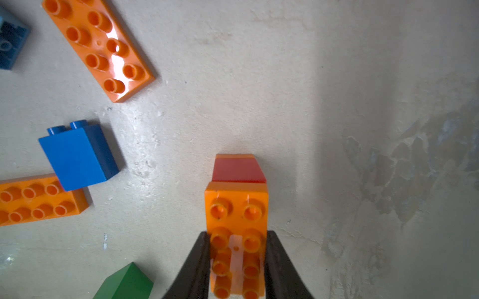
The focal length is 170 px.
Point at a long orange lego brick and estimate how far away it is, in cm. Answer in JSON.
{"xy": [83, 19], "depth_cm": 10.5}
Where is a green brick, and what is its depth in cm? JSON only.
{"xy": [127, 284], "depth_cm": 14.4}
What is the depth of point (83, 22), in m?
0.105
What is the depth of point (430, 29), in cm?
13.3
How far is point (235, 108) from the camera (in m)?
0.134
